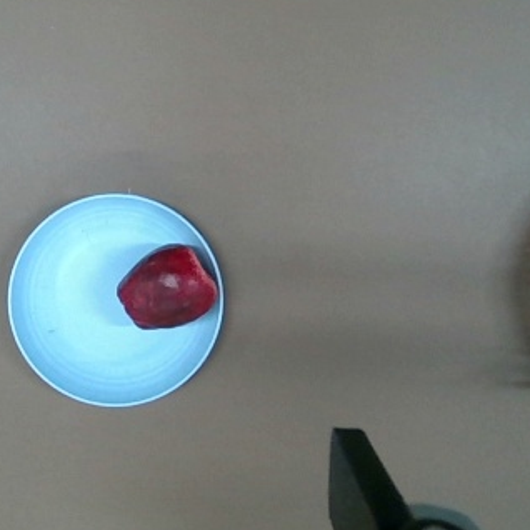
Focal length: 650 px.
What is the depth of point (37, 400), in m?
0.624
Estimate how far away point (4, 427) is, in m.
0.624
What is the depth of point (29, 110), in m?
0.612
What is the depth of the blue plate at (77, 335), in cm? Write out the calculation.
Physical size ≈ 19.7 cm
Opposite edges: (115, 194), (115, 405)
Size in the image = 405 − 194 = 211 px
Distance = focal length × physical size / size in the image = 650 × 19.7 / 211 = 60.7 cm
